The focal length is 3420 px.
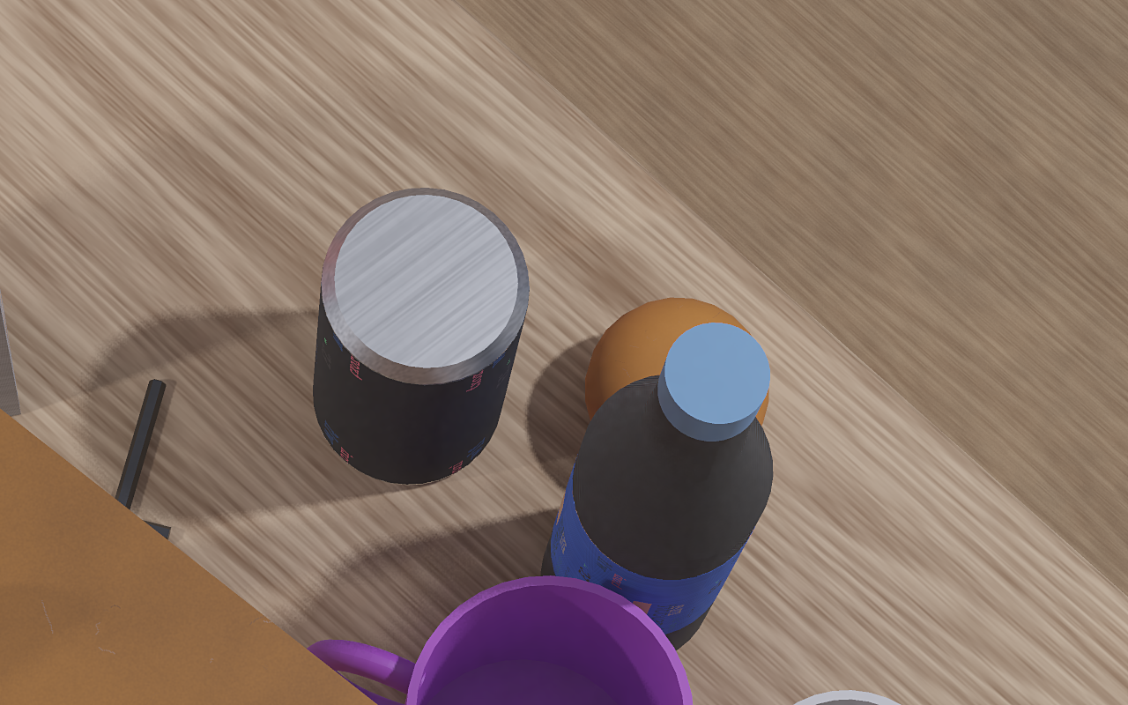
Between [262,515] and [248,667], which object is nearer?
[248,667]

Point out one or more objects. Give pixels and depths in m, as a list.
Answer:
- bottle (671, 481): 1.009 m
- can (417, 334): 1.072 m

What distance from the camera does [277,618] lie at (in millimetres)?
1164

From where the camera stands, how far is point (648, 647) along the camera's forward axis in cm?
108.0

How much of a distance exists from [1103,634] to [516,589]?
23.8 cm

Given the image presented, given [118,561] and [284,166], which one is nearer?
[118,561]

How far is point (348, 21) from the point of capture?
1.236 meters

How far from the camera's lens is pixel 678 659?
1063 millimetres

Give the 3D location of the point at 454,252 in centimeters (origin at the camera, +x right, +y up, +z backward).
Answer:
(-3.5, 3.2, -108.1)

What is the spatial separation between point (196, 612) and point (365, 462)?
33.5 centimetres

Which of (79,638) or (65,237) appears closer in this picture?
(79,638)

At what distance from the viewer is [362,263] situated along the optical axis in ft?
3.535

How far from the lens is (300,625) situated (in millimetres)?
1164

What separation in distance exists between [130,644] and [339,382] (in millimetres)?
290

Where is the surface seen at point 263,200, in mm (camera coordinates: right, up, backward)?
(-107, 54, -1211)

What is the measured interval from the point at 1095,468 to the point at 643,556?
2.890 feet

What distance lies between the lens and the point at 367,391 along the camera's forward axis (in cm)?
109.3

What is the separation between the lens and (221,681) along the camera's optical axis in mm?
827
